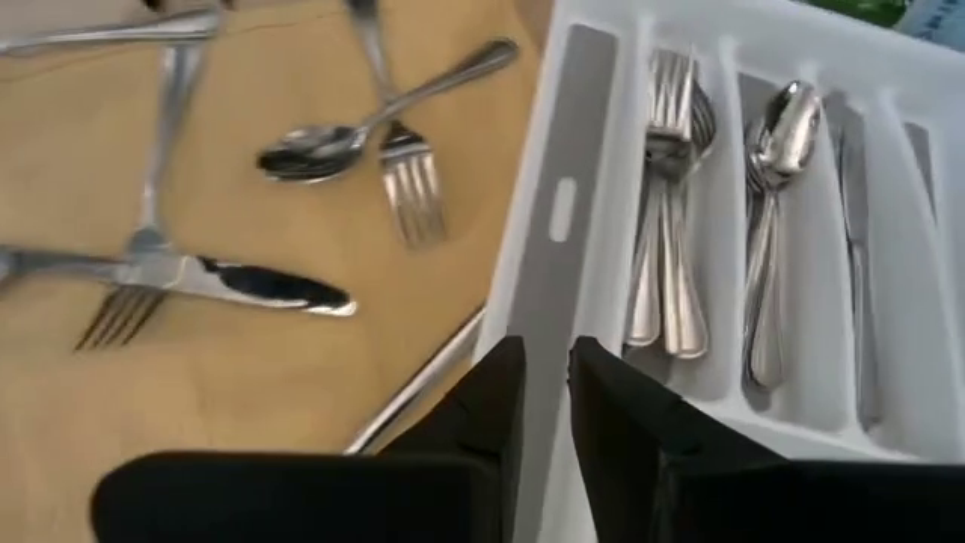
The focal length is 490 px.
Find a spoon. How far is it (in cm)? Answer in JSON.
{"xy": [778, 138], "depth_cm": 29.1}
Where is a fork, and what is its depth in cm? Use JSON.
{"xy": [410, 178], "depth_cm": 26.8}
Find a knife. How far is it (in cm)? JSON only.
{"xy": [846, 122], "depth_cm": 33.5}
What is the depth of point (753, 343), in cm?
27.1
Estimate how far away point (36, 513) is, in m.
0.208
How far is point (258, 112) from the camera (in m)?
0.282
